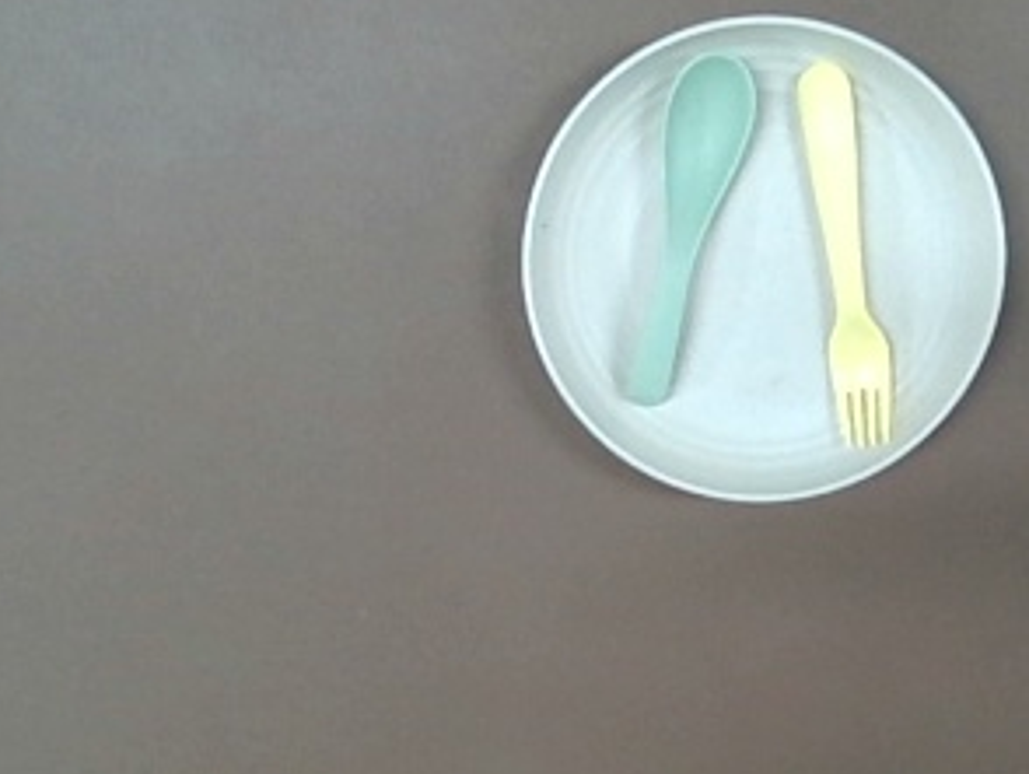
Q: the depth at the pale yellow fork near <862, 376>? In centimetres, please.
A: Close to 58.3 cm.
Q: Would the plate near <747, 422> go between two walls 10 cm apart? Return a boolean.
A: False
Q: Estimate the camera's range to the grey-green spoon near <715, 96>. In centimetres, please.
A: It's roughly 55.3 cm from the lens.
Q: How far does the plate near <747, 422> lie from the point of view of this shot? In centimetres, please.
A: The camera is 59.2 cm from the plate near <747, 422>.
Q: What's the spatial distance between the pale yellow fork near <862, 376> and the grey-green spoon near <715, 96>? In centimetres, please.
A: About 13.3 cm apart.
